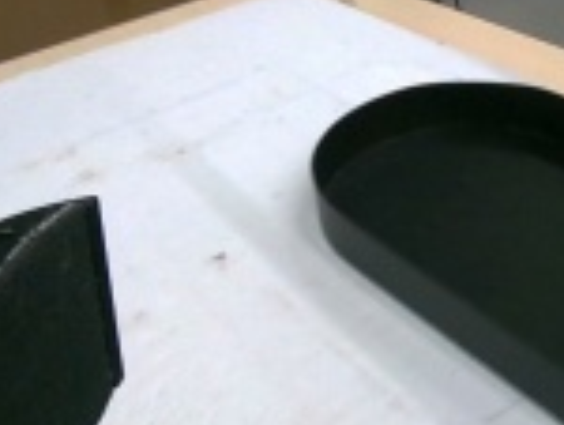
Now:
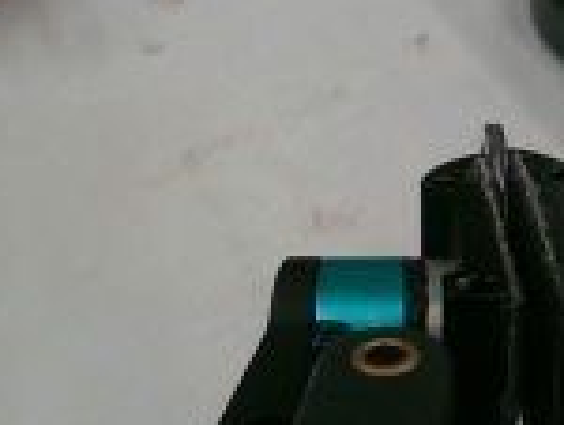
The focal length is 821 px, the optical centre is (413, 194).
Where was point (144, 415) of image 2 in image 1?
out of view
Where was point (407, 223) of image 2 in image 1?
out of view
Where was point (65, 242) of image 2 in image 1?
out of view
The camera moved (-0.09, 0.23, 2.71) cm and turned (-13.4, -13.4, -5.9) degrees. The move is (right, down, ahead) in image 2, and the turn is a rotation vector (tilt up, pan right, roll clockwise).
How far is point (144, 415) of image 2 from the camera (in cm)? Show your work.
Match in image 1: out of view, so can't triangulate
Depth ≈ 26.2 cm
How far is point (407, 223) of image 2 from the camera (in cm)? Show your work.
Match in image 1: out of view, so can't triangulate
Depth ≈ 30.4 cm
